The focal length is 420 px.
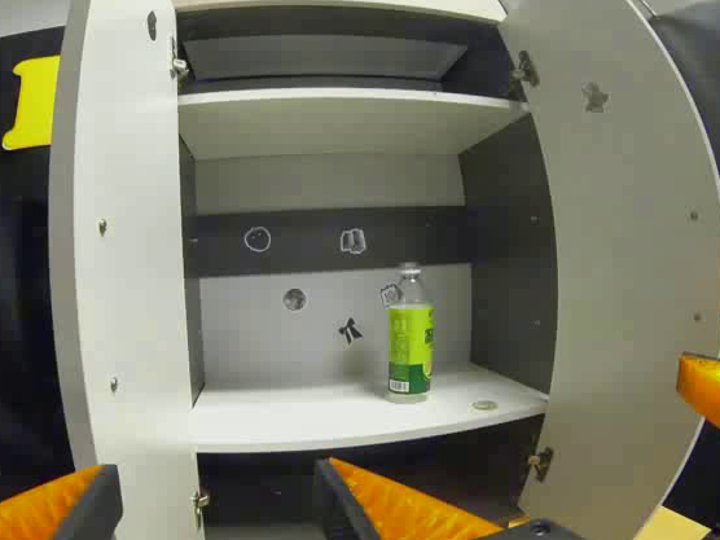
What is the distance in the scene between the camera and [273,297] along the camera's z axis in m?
0.716

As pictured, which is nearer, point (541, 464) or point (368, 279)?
point (541, 464)

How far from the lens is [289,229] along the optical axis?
0.723m

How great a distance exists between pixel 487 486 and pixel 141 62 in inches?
31.06

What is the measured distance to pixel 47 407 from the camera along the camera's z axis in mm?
721

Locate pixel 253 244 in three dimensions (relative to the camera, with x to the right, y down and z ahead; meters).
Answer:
(-0.186, -0.052, 0.707)

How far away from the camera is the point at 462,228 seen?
0.800 metres

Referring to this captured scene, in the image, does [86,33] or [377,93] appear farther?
[377,93]

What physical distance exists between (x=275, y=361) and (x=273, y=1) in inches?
25.99

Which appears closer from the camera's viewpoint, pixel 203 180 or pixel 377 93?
pixel 377 93

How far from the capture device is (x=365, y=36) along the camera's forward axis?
1.900 ft

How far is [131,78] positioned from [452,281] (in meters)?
0.675

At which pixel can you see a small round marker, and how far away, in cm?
[486, 405], 53.5 cm

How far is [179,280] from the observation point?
0.389m

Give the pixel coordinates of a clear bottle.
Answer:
(411,352)

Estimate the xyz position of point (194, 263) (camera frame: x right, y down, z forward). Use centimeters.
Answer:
(-26.3, -1.2, 62.5)

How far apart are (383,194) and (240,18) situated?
1.403 feet

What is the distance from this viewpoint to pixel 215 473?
0.637m

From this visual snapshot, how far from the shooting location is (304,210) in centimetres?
73.0
